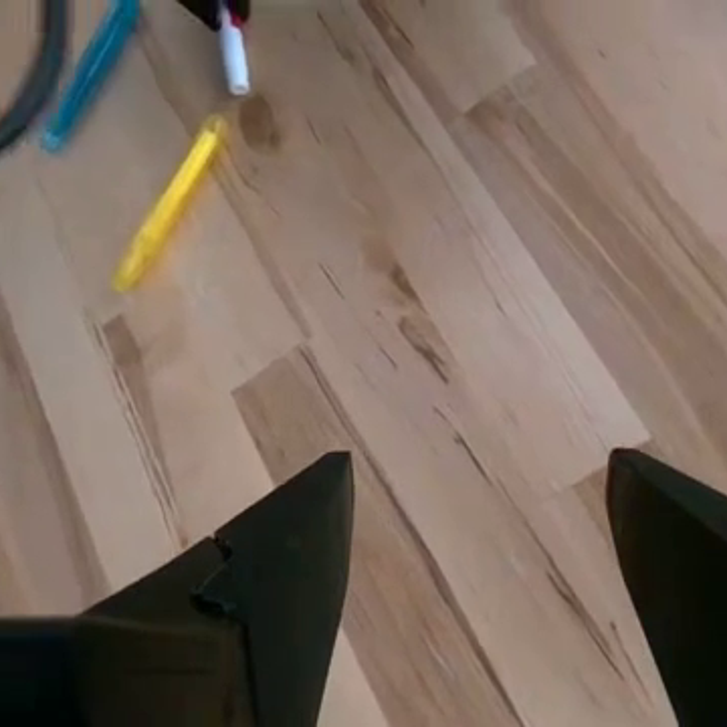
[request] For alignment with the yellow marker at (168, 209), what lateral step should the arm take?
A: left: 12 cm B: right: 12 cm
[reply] A
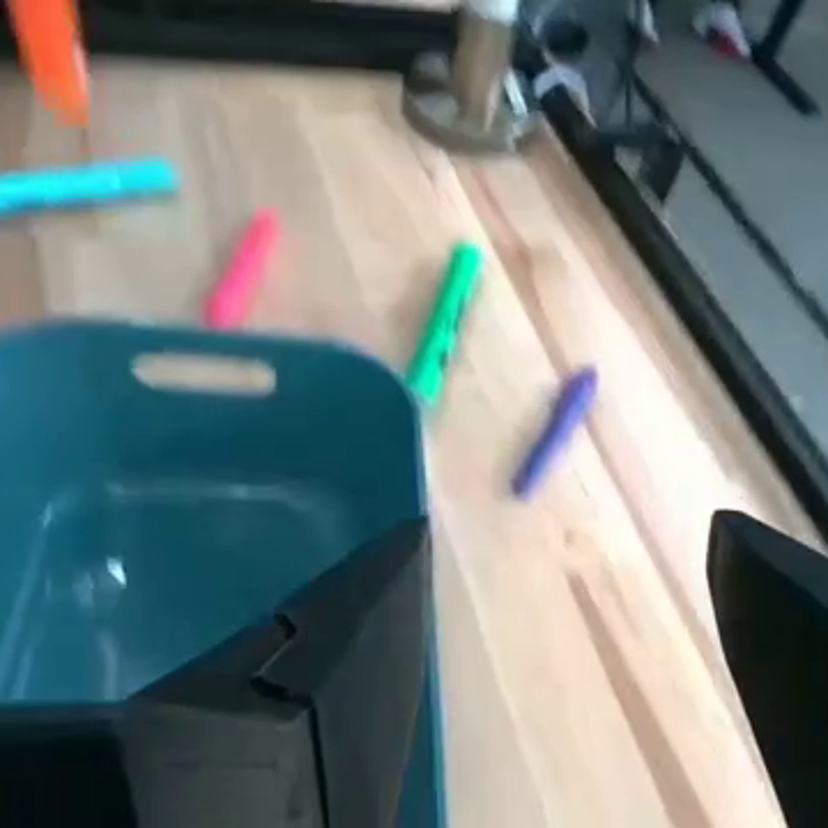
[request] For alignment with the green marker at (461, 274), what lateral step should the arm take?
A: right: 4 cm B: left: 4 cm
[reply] B
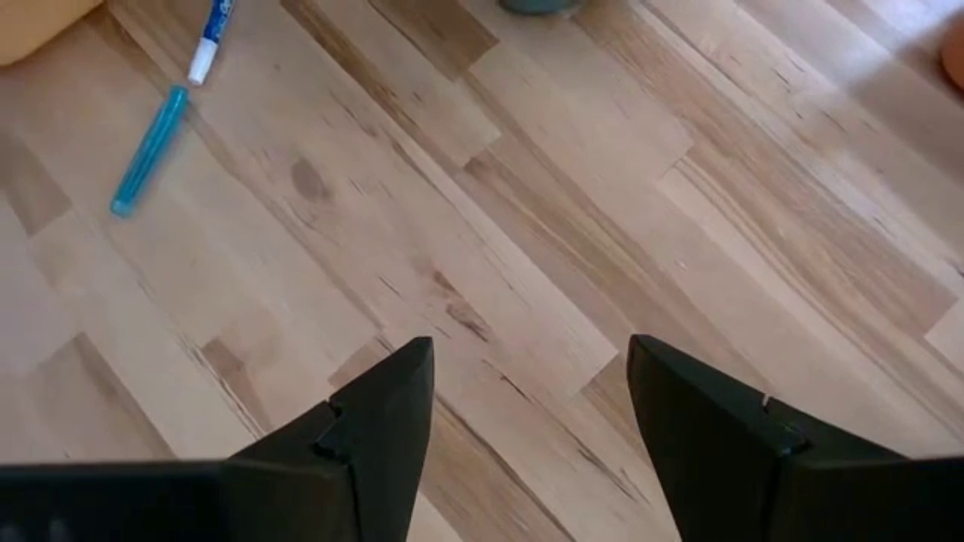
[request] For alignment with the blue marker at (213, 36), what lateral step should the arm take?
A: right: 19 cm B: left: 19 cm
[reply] B
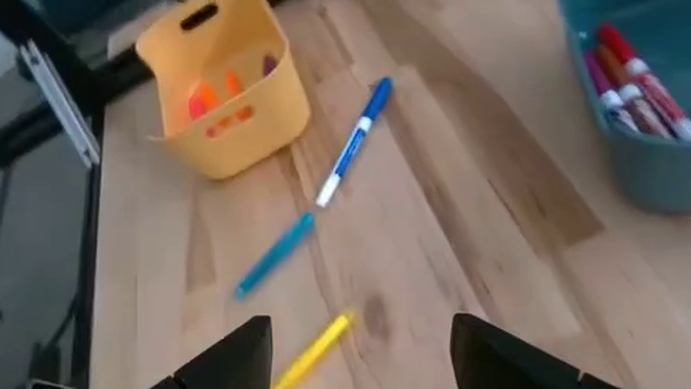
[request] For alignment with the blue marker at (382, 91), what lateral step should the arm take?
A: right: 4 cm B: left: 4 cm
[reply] A
